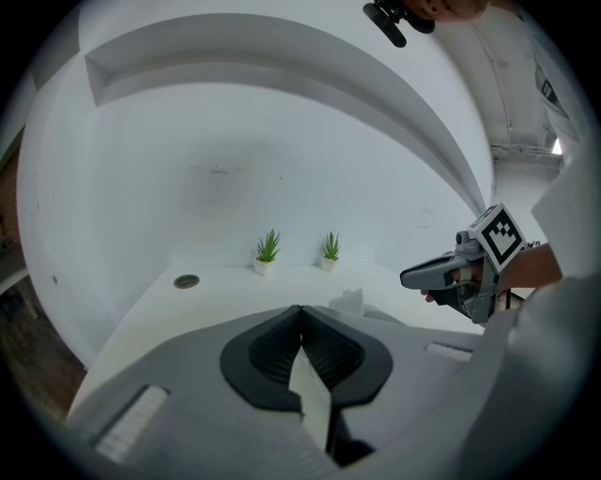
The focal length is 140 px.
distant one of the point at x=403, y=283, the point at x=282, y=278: the point at x=282, y=278
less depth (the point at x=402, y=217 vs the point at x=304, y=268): the point at x=304, y=268
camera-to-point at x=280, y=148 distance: 15 inches
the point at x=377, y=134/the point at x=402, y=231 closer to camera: the point at x=377, y=134
